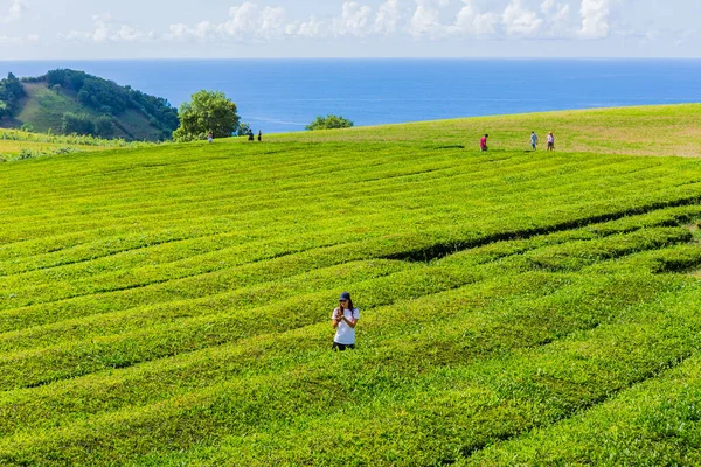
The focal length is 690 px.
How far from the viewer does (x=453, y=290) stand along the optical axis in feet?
93.0

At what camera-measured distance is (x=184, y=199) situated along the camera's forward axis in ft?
173

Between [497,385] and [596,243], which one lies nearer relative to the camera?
[497,385]

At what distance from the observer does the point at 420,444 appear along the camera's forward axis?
16.6 meters

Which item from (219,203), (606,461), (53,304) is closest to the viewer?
(606,461)

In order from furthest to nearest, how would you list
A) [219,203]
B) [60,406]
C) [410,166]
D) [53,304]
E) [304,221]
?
[410,166] > [219,203] > [304,221] > [53,304] > [60,406]

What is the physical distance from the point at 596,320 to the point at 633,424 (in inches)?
307

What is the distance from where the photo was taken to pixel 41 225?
44.1 meters

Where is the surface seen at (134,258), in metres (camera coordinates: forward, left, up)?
(34.62, 10.77, -1.26)

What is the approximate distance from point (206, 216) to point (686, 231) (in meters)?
28.6

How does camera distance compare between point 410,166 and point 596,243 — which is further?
point 410,166

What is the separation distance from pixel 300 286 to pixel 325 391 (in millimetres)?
9906

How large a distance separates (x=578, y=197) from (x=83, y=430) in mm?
36367

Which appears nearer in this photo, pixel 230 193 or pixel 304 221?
pixel 304 221

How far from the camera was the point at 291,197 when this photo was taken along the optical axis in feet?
168

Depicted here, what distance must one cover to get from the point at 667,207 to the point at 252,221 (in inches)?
1000

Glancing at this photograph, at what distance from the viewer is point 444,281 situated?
96.5ft

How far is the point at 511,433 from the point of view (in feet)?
56.5

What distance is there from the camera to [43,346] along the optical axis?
2345 centimetres

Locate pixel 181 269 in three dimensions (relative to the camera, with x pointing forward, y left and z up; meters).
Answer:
(32.47, 7.91, -1.67)

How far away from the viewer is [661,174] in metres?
53.9

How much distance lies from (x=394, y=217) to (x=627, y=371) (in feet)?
75.2

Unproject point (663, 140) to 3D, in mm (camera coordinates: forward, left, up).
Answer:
(72938, -32904, 9779)
